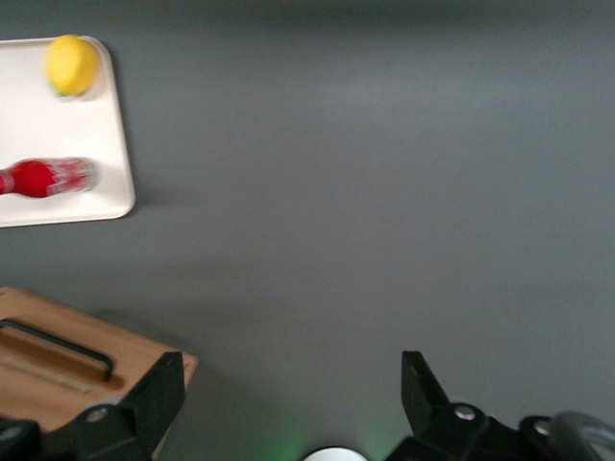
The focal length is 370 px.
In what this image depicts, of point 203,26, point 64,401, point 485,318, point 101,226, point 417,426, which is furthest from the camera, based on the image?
point 485,318

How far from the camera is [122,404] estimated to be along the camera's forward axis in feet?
0.35

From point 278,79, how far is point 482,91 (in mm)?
310

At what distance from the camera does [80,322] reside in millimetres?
579

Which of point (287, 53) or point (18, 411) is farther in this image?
point (287, 53)

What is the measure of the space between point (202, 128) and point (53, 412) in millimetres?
405

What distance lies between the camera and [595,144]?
58.1 cm

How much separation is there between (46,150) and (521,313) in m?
0.82

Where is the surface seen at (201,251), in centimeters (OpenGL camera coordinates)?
(-17.9, -3.3, -59.9)

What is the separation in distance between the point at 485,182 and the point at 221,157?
418 mm

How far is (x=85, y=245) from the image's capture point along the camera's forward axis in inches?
23.28

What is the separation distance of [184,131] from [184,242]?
174mm

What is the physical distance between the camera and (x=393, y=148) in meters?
0.57

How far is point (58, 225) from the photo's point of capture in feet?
1.91

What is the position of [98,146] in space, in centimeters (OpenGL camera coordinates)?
(-32.4, 12.9, -55.7)

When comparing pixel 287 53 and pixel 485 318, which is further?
pixel 485 318

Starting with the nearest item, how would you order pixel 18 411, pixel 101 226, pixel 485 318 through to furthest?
pixel 18 411
pixel 101 226
pixel 485 318

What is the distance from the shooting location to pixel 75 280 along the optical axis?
0.60 meters

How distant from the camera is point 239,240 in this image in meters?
0.60

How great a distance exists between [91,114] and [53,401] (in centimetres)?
39.2

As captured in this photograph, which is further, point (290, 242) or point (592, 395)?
point (592, 395)

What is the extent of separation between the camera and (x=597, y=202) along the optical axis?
1.971 feet

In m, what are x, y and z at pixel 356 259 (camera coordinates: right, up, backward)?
(0.073, -0.047, -0.610)
